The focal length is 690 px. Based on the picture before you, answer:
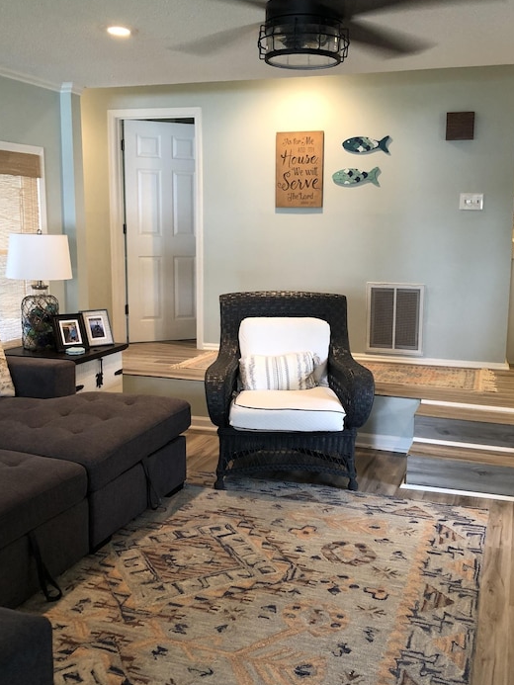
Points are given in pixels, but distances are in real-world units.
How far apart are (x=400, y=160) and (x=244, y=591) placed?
3.59 metres

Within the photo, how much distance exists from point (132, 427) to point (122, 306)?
319cm

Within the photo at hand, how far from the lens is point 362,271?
5366mm

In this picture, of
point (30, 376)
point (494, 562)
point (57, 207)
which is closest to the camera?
point (494, 562)

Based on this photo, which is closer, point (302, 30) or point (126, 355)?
point (302, 30)

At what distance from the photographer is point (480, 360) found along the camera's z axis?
5163 mm

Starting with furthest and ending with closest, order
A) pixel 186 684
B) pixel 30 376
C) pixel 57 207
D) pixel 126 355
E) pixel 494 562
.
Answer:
pixel 126 355 → pixel 57 207 → pixel 30 376 → pixel 494 562 → pixel 186 684

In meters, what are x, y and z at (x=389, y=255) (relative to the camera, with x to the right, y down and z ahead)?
(1.03, -0.67, 5.27)

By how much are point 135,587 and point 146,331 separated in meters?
3.83

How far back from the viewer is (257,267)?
5.66m

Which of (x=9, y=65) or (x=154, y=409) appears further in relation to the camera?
(x=9, y=65)

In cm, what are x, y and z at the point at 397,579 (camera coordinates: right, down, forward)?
(56, 93, 272)

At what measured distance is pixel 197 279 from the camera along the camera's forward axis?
586 centimetres

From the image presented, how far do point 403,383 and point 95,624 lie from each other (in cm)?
275

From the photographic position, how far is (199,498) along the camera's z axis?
3.51 meters

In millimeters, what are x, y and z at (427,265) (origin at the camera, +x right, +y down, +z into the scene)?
(1298, -587, 5189)

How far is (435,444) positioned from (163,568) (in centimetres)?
178

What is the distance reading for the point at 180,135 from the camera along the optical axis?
20.2 feet

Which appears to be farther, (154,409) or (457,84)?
(457,84)

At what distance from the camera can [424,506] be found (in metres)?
3.45

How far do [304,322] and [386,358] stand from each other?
149 centimetres

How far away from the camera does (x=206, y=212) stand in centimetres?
572

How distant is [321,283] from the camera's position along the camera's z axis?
217 inches
